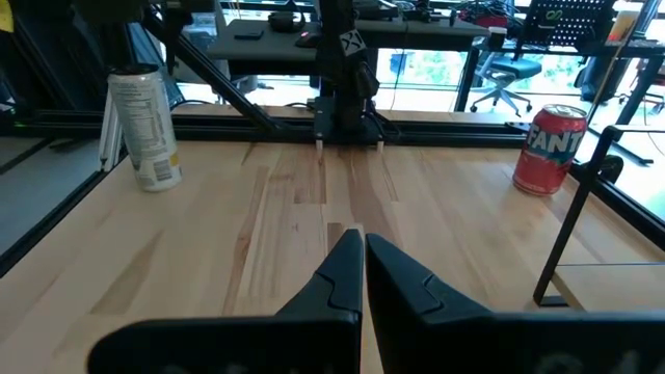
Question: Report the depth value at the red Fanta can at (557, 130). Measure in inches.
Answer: 17.3 in.

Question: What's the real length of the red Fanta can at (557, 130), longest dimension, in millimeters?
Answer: 129 mm.

